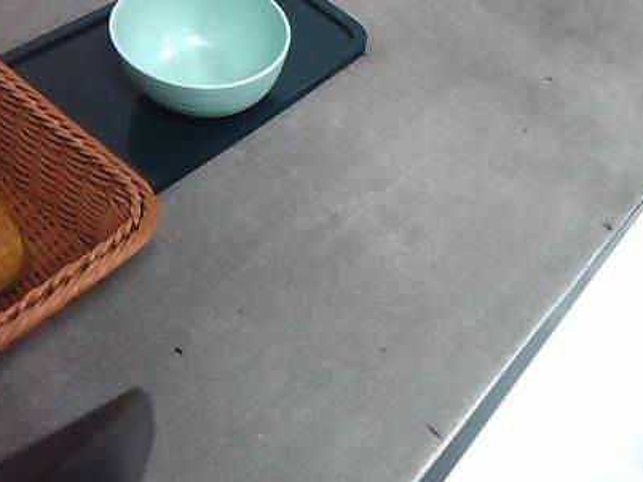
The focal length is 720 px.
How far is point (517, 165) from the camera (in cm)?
57.3
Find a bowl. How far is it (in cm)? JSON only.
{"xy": [200, 39], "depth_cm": 55.9}
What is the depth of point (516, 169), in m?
0.569
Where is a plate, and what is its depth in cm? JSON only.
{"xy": [308, 24], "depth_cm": 61.5}
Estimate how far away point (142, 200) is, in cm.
40.9
